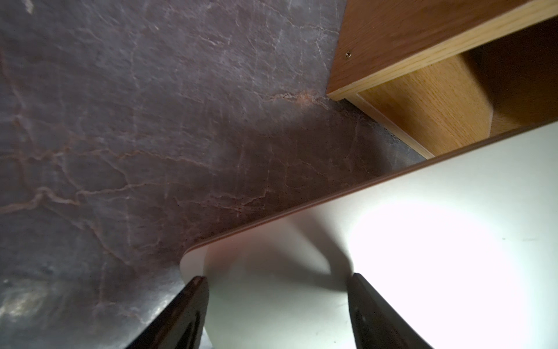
Prompt: Please tell me whether pixel (174, 304) or pixel (170, 211) is farther from the camera.
Response: pixel (170, 211)

Prompt: Please tell me whether pixel (277, 158) or pixel (218, 295) is farther from the camera.
Response: pixel (277, 158)

Prompt: How far does the camera sit from pixel (153, 286)? Measure in cm.
Response: around 10.4 centimetres

Prompt: So how far away from us is pixel (346, 292) in this picture? Measure in cm.
Response: around 10.1 centimetres

Prompt: How far off is pixel (376, 278) from whoever took this picture? Measure in cm.
Response: around 9.9 centimetres

